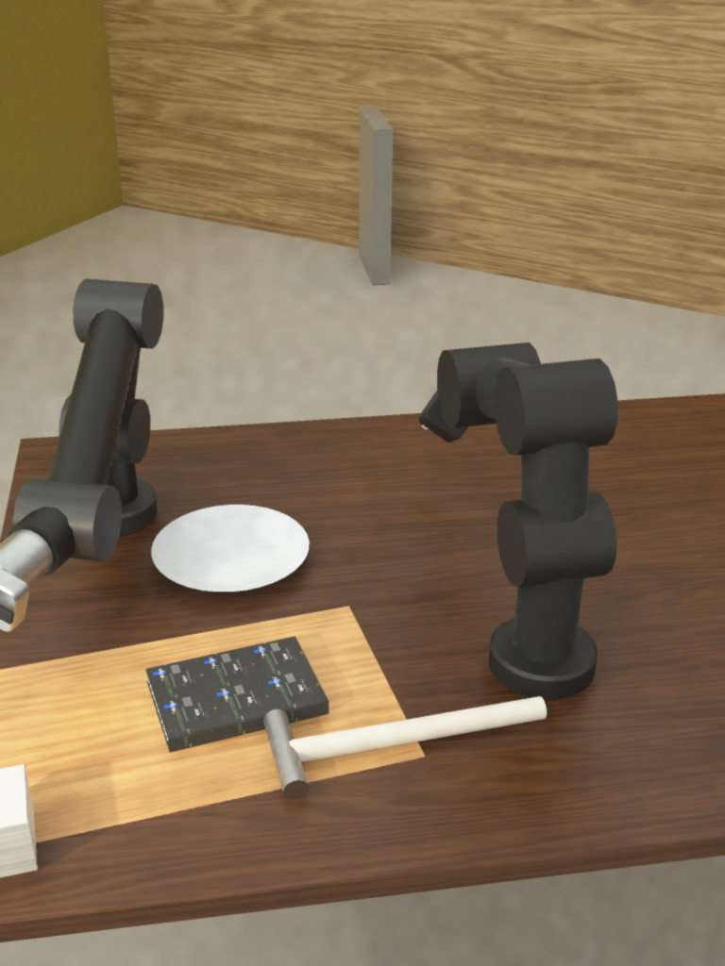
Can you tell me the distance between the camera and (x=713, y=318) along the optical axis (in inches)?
162.69

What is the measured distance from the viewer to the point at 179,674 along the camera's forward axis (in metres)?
1.34

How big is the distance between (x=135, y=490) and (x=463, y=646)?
0.53 metres

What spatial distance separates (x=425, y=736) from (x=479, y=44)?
11.179ft

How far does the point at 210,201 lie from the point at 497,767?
410.5 centimetres

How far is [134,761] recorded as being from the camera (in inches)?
49.08

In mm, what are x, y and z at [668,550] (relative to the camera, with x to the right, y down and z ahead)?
(420, 92, 1604)

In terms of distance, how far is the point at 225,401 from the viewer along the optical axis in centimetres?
354.2

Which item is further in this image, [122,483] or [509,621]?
[122,483]

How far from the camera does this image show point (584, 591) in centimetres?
152.1

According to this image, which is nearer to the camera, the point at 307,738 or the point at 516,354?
the point at 307,738

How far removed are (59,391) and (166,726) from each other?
249.8 cm

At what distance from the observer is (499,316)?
4133 mm

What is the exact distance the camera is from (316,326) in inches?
159.11

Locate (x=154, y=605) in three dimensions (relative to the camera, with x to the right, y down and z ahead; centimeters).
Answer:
(-26.5, 15.5, 148.8)

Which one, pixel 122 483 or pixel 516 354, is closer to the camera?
pixel 516 354

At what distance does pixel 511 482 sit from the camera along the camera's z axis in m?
1.76

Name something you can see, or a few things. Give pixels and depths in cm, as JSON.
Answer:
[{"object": "plate", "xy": [229, 548], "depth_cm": 159.3}]
